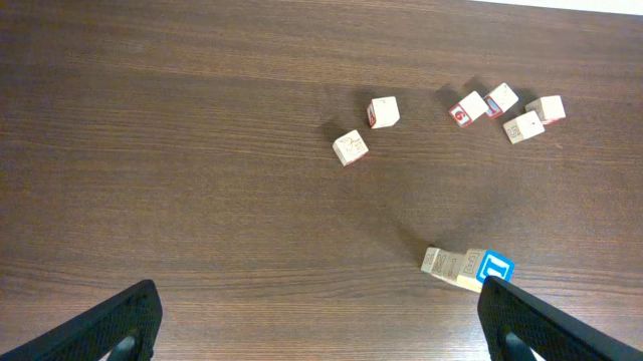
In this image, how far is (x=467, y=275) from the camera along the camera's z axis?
1.006ft

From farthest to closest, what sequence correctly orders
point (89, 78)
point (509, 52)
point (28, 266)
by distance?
point (509, 52), point (89, 78), point (28, 266)

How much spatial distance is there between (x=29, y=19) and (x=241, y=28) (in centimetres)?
26.3

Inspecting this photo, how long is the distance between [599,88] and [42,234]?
76.9 centimetres

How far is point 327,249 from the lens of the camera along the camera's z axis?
0.400m

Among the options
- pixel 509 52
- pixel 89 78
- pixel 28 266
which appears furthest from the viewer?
pixel 509 52

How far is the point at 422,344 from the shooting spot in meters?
0.393

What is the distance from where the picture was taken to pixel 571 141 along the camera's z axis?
462 mm

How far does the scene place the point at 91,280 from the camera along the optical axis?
1.202 ft

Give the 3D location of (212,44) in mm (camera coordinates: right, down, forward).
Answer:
(-146, -181, 430)

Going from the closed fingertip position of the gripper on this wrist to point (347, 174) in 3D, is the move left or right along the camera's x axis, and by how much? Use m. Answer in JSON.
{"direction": "right", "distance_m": 0.032}

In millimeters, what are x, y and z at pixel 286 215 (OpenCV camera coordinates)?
(-44, 42, 402)

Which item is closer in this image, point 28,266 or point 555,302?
point 28,266

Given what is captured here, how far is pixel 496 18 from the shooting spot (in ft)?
1.585

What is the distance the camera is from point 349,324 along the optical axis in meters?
0.388

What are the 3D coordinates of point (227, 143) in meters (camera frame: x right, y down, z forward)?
(-0.119, -0.047, 0.410)

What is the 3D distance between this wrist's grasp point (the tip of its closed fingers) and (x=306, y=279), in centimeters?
30.8

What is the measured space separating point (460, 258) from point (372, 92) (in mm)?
239

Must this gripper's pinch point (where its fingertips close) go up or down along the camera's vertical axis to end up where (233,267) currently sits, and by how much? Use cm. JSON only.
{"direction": "down", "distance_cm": 6.8}

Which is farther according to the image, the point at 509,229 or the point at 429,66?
the point at 429,66

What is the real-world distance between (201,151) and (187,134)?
0.093 feet

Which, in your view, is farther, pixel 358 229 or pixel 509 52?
pixel 509 52

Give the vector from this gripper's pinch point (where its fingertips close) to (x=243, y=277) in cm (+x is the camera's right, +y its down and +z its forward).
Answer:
(-9.2, 8.0, 28.9)

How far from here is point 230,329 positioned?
37.3cm

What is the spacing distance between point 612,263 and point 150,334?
22.22 inches

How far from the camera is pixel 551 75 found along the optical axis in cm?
47.7

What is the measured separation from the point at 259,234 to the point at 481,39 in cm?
42.0
